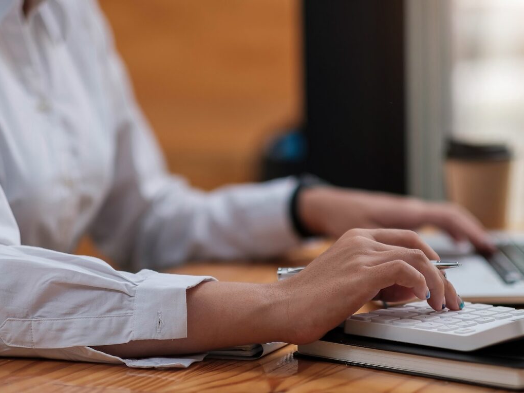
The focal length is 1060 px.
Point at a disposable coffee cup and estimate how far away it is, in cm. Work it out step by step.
Location: (479, 180)
Edges: (465, 143), (499, 228)
Size in the image = √((499 - 465)² + (228 - 143)²) = 92 px
Actual size ≈ 10.8 cm
Depth = focal length · actual size / size in the image = 1060 · 10.8 / 92 = 124.4 cm
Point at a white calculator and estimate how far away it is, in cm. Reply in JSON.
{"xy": [464, 324], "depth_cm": 71.1}
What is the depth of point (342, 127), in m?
1.513
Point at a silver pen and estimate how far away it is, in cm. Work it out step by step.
Location: (298, 269)
Edges: (277, 272), (460, 263)
Size in the image = √((460 - 277)² + (272 - 263)²) = 183 px
Actual size ≈ 13.4 cm
Depth = focal length · actual size / size in the image = 1060 · 13.4 / 183 = 77.6 cm
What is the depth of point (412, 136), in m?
1.516
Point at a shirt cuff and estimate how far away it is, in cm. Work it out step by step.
Location: (162, 305)
Edges: (143, 339), (179, 275)
Size in the image = √((179 - 143)² + (339 - 275)²) = 73 px
Actual size ≈ 5.2 cm
Depth = focal length · actual size / size in the image = 1060 · 5.2 / 73 = 75.5 cm
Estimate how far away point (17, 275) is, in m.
0.759
